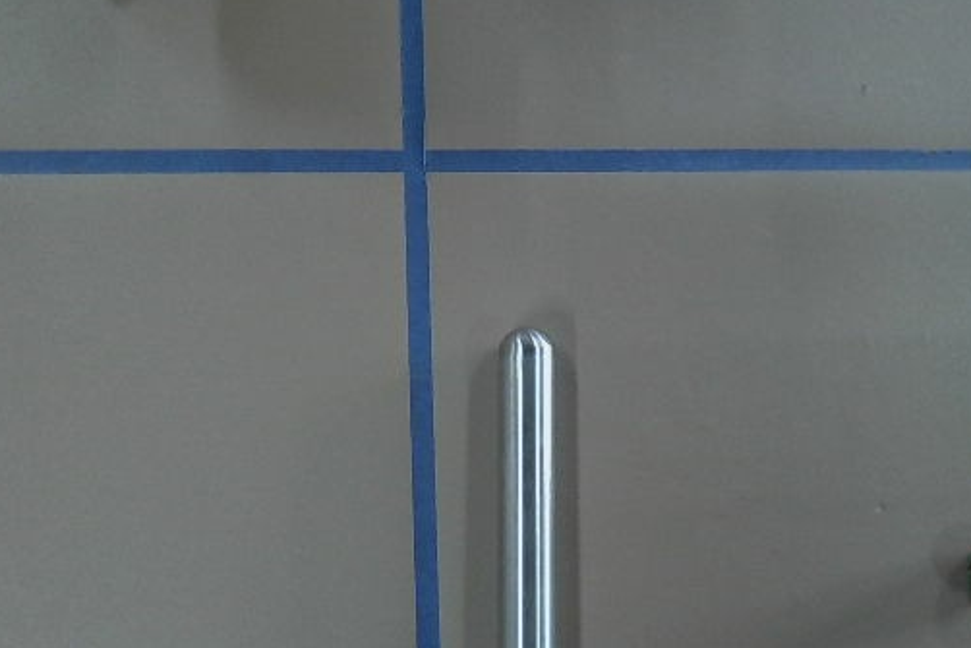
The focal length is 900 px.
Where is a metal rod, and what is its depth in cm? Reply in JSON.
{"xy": [527, 351], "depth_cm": 37.4}
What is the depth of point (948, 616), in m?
0.41
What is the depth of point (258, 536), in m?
0.38
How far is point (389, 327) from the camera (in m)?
0.38
